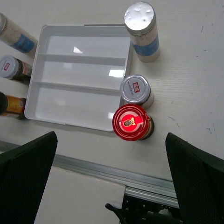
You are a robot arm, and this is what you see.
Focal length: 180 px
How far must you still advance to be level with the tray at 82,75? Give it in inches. 12.8 inches
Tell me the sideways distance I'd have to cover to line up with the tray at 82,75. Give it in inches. 3.9 inches to the left
